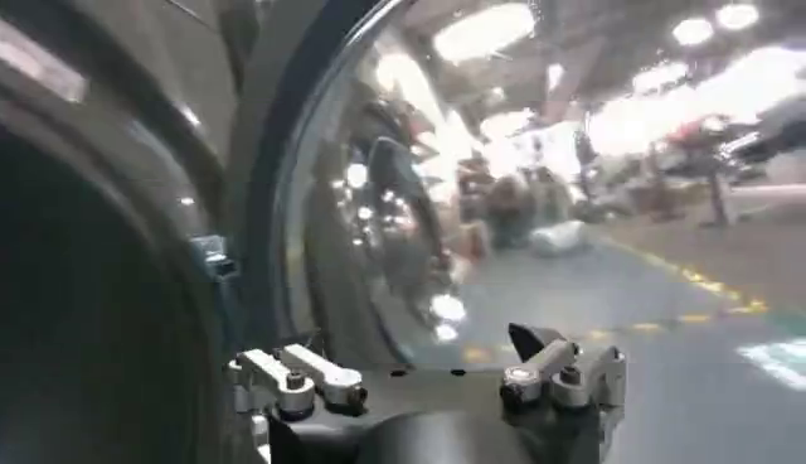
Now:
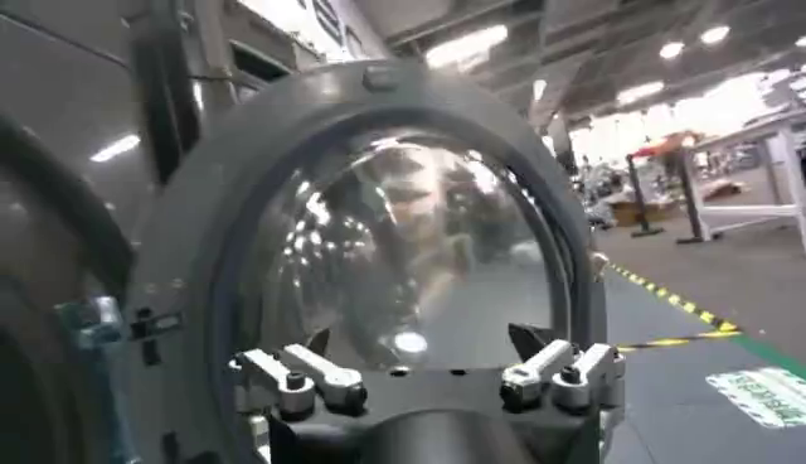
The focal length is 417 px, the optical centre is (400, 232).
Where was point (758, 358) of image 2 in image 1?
[789, 332]
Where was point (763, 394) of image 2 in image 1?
[797, 363]
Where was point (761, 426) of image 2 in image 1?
[793, 391]
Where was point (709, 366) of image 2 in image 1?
[738, 339]
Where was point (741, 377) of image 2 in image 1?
[775, 349]
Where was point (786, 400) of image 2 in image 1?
out of view
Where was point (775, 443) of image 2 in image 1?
out of view
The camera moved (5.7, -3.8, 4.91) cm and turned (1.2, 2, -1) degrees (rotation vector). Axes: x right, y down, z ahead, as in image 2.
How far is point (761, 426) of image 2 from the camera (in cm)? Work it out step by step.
Same point in image 1: (793, 391)
Lens distortion: small
Corrected for the turn = (793, 391) rotated by (-1.2, -2, 1) degrees = (767, 402)
Disparity in y = 402 − 426 = -24 px
Pixels from centre = 402 − 232 = 170 px
Depth = (focal length × move down − pixels from centre × move ahead) ÷ disparity = (417 × (-3.8) − 170 × 4.91) ÷ (-24) = (-1584.6 − 834.7) ÷ (-24) = -2419.3 ÷ (-24) = 100.8 cm
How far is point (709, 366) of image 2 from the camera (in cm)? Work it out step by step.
Same point in image 1: (738, 339)
Lens distortion: small
Corrected for the turn = (738, 339) rotated by (-1.2, -2, 1) degrees = (714, 351)
Disparity in y = 351 − 366 = -15 px
Pixels from centre = 351 − 232 = 119 px
Depth = (focal length × move down − pixels from centre × move ahead) ÷ disparity = (417 × (-3.8) − 119 × 4.91) ÷ (-15) = (-1584.6 − 584.29) ÷ (-15) = -2168.89 ÷ (-15) = 144.6 cm
